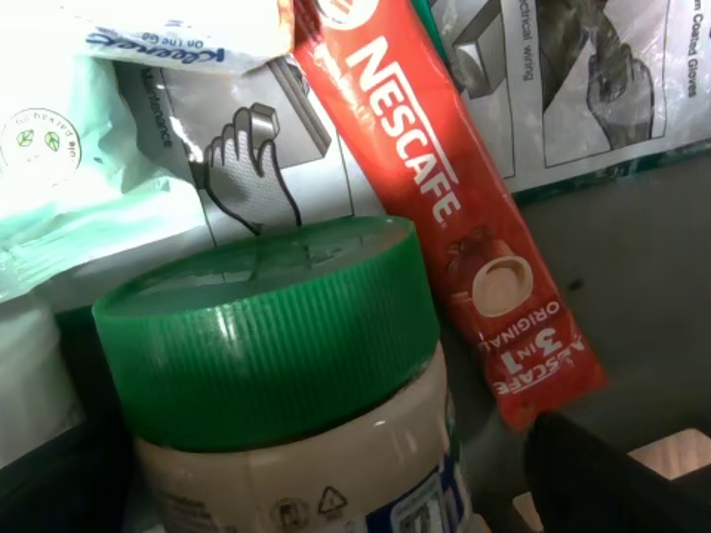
Prompt: Along the tool's pointing axis, how far past the tip is the orange pouch?
Response: 4.8cm

Prompt: gripper-frame offset to the green-lidded container located at 271,333?
Response: left: 0.7cm; up: 3.3cm; back: 1.2cm

Prompt: Operator question: is the orange pouch to the gripper's left in this view?
Response: no

Prompt: To aim straight at the orange pouch, how far up or down in the end effector's frame should the gripper travel?
Response: up: 6.2cm

